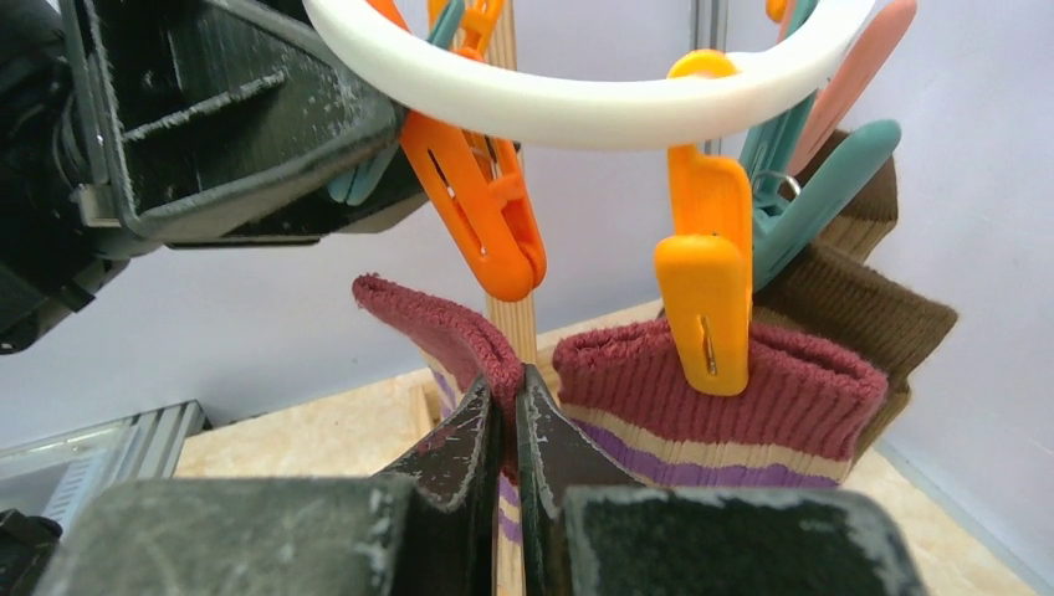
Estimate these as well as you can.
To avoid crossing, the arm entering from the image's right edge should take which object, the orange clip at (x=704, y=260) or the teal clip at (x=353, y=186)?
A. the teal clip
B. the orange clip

B.

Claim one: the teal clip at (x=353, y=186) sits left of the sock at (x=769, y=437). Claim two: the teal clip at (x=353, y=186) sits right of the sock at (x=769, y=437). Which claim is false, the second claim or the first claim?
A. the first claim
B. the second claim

B.

